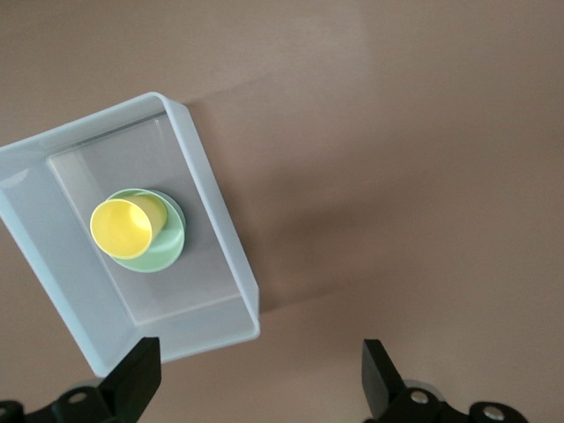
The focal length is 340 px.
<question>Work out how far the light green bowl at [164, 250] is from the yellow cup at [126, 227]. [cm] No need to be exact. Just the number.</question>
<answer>6</answer>
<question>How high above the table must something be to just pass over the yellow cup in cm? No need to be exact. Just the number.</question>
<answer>9</answer>
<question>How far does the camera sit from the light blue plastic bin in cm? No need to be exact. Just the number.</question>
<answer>49</answer>
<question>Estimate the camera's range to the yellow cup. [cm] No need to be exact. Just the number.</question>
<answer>44</answer>
